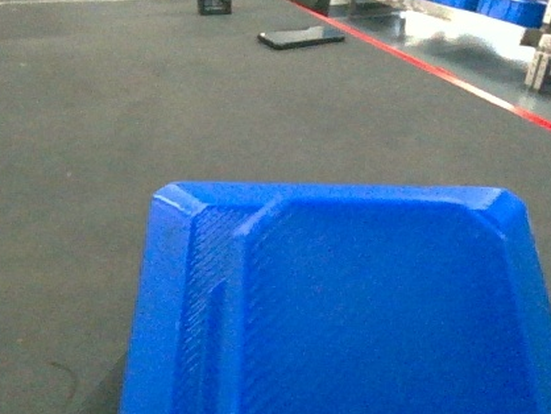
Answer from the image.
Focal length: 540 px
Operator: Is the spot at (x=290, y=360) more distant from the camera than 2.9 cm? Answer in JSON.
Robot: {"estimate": true}
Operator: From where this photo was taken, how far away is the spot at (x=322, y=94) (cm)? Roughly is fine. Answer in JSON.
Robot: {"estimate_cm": 81}
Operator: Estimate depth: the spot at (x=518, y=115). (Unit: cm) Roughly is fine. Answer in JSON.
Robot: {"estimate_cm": 77}
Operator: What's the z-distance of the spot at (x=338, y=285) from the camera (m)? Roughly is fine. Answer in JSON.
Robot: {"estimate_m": 0.07}
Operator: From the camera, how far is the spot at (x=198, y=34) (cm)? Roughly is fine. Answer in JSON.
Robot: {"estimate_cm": 106}
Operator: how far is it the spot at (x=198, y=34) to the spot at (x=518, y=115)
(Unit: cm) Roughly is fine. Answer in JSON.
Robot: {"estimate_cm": 62}
